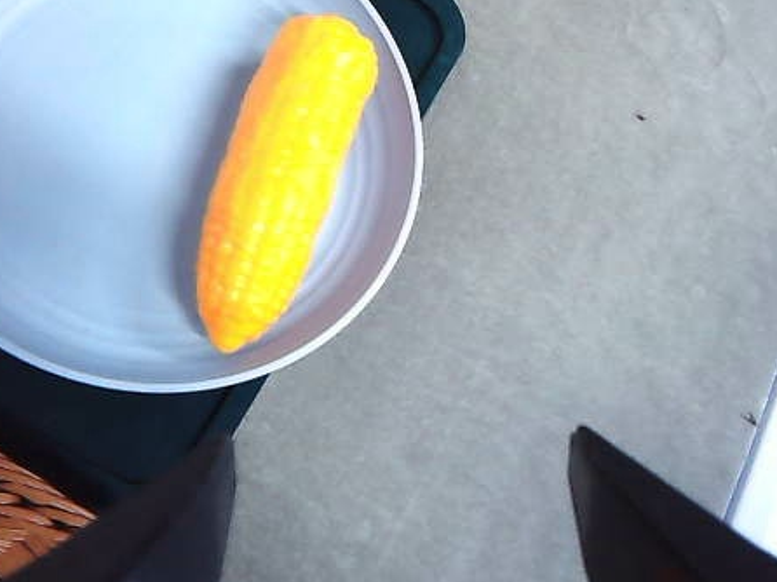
### In the real world, how long is the corn in cm? No need to be exact. Reply in plain English.
14 centimeters end to end.

### The corn: how wide in cm? No need to be exact. Reply in plain English.
The corn: about 4 centimeters.

### How far from the camera would you say the plate is in cm? No need to be exact. Reply in plain English.
I'd say 32 centimeters.

